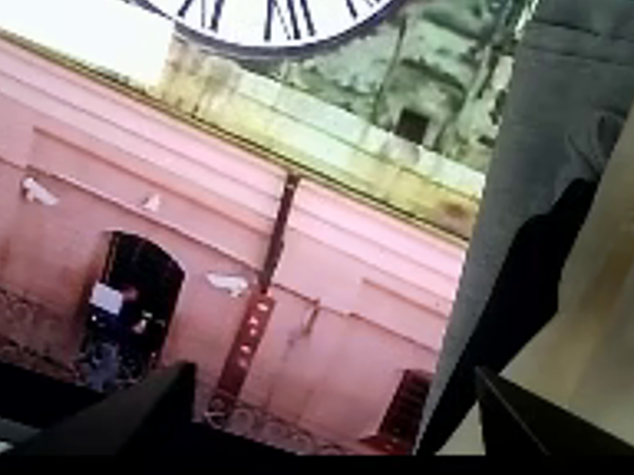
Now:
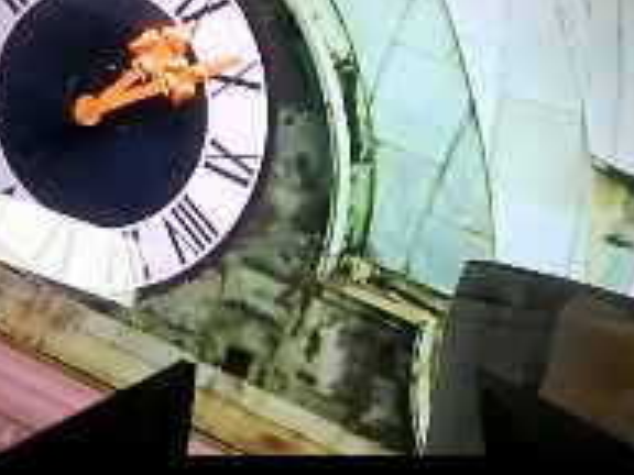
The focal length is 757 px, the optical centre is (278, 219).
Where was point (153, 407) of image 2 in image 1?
on the gripper
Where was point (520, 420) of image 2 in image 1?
on the gripper
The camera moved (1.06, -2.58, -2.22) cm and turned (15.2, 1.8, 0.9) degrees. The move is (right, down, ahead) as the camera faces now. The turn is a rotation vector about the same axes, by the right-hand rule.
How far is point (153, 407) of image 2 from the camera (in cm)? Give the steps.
Same point in image 1: it moves with the camera, so can't triangulate
Depth by eye: about 13.7 cm
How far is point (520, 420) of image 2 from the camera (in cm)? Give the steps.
Same point in image 1: it moves with the camera, so can't triangulate
Depth by eye: about 13.2 cm
